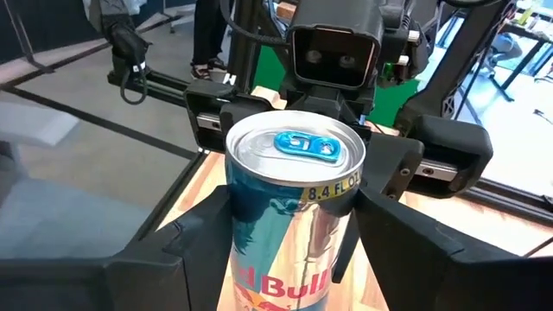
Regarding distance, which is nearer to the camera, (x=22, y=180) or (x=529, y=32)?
(x=22, y=180)

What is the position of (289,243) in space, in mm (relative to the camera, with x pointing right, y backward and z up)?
(5, -96, -31)

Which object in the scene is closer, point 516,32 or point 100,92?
point 100,92

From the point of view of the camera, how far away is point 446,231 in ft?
0.228

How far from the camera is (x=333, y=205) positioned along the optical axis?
0.092 m

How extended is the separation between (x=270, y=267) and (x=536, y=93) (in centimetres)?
505.0

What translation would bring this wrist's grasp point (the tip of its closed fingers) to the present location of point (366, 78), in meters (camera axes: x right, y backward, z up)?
(0.042, -0.052, 0.061)

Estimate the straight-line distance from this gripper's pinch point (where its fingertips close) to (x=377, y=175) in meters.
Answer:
0.060

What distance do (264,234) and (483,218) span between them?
23.68 inches

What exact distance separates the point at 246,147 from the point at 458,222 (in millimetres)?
552

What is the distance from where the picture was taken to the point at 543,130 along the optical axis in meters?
3.033

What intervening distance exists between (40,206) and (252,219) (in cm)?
63.9

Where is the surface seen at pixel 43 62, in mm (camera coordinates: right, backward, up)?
(-1802, -2160, 700)

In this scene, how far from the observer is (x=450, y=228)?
0.235 ft

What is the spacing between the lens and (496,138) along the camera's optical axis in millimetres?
2675

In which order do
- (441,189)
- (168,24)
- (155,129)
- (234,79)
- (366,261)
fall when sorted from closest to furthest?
(441,189), (366,261), (234,79), (155,129), (168,24)

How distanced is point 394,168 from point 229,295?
27.1cm

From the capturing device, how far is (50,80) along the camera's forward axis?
199.8 centimetres

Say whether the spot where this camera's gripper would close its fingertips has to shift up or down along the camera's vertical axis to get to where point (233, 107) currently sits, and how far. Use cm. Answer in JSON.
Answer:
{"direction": "up", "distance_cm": 4.6}

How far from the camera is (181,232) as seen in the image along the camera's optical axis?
0.224ft

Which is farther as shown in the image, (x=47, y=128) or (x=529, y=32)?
(x=529, y=32)

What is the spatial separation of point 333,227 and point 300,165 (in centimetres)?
2.6

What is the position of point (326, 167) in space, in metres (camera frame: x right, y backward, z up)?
(0.016, -0.091, -0.005)

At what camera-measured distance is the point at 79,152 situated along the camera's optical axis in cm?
155.1

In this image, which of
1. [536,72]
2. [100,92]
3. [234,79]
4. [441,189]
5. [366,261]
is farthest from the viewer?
[536,72]

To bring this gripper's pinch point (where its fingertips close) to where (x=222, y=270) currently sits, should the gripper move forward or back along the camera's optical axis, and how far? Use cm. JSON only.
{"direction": "back", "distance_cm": 2.2}

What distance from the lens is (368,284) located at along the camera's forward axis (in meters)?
0.381
